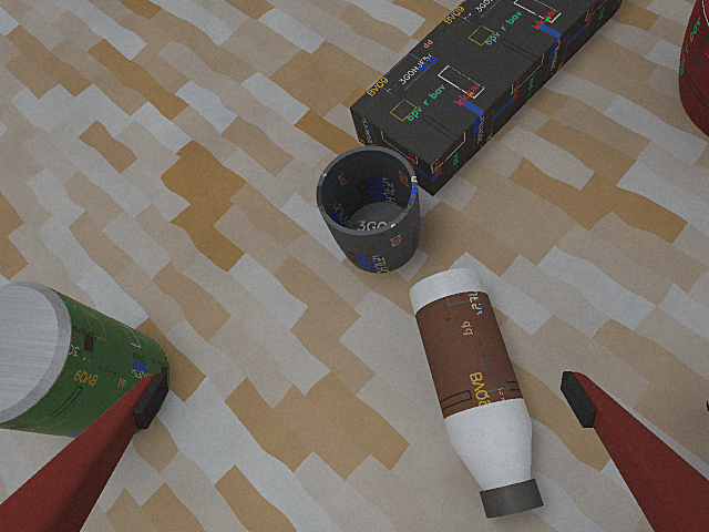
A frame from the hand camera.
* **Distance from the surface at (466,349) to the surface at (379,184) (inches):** 5
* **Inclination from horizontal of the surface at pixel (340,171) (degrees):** 90
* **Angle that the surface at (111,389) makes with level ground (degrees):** 90
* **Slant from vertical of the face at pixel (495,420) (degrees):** 83
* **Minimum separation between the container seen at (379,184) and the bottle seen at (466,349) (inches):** 1
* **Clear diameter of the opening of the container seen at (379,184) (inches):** 2
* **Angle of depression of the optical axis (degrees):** 66
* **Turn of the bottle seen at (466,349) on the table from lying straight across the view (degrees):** 78
